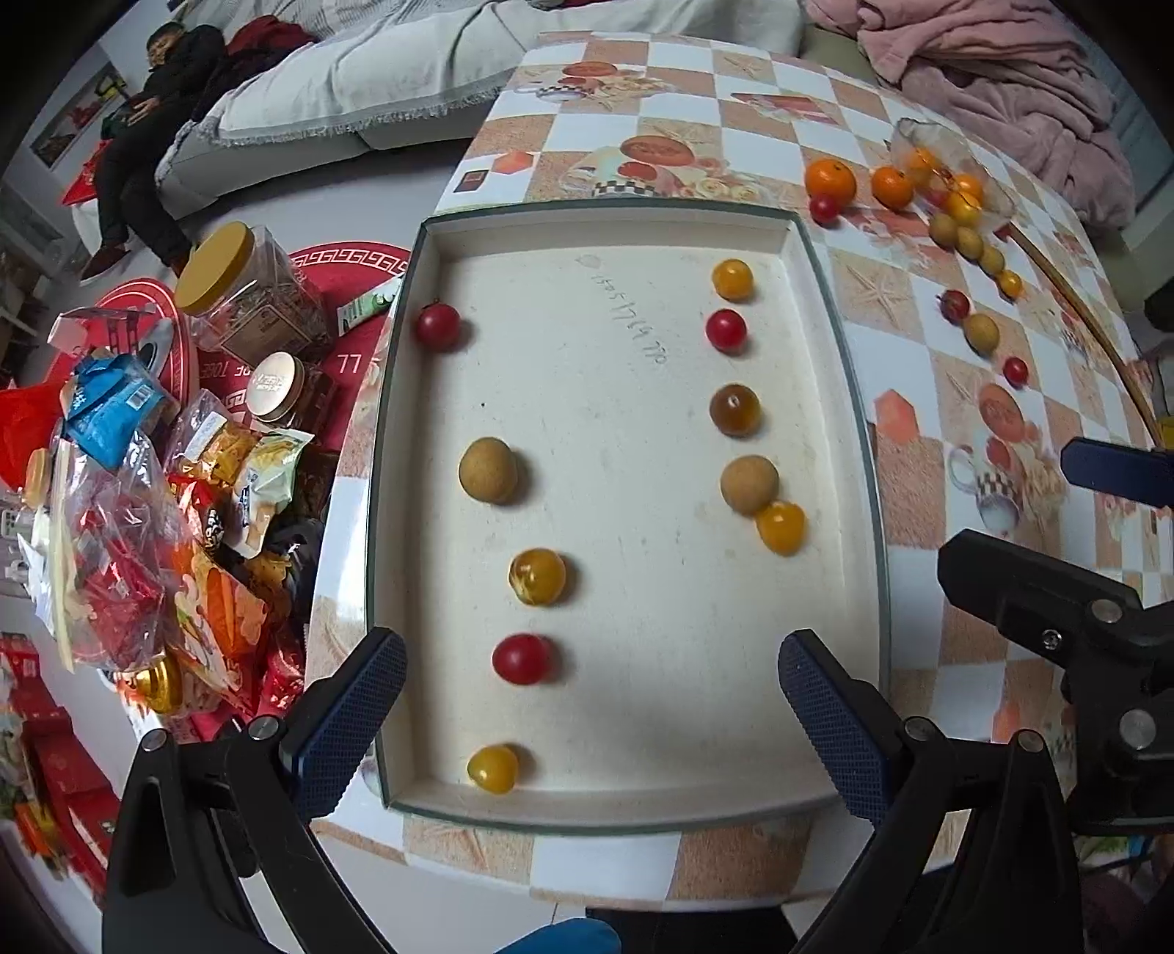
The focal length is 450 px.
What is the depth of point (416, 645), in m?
0.185
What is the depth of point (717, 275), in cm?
20.6
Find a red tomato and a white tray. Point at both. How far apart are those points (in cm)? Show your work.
Red tomato: at (523, 654), depth ≈ 16.6 cm
White tray: at (666, 723), depth ≈ 17.5 cm
Difference across the image ≈ 6.8 cm
Depth difference = 17.5 - 16.6 = 0.9 cm
Distance = √(difference across the image² + depth difference²) = √(6.8² + 0.9²) = 6.9 cm
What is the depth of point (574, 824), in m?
0.143
